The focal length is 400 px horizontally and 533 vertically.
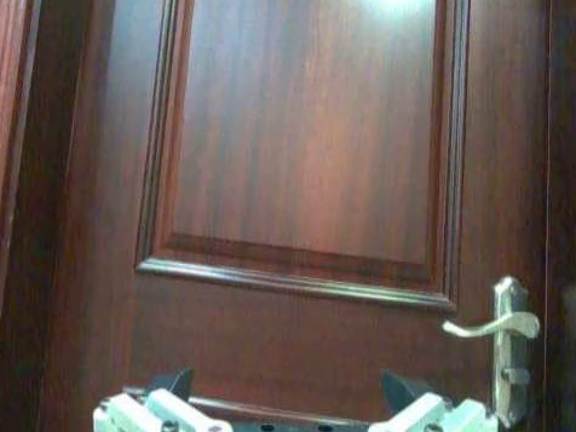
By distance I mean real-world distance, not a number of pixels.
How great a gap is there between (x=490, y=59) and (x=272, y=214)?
36.2cm

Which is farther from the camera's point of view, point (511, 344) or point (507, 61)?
point (507, 61)

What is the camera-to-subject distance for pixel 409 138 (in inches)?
22.76

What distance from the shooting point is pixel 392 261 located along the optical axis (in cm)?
55.0

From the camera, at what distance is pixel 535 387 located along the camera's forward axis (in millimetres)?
528

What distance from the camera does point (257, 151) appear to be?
56.7 cm

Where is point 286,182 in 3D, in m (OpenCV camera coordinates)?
(-0.004, -0.035, 0.561)

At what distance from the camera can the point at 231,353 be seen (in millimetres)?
523

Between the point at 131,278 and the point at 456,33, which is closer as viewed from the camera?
the point at 131,278

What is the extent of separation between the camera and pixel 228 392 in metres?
0.516

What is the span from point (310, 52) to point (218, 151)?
0.175 metres

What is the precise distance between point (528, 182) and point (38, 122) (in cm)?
66.3

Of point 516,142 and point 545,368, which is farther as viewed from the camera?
point 516,142

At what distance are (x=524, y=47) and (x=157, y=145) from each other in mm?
545

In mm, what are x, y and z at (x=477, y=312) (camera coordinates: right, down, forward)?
(257, 100, 544)

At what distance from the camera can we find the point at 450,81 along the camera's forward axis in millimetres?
593

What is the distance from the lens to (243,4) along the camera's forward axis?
60.1 cm

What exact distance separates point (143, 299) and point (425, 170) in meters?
0.418

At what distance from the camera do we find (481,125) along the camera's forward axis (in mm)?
584

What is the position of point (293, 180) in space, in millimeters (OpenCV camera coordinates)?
(6, -36, 562)

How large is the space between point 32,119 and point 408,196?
50.1cm
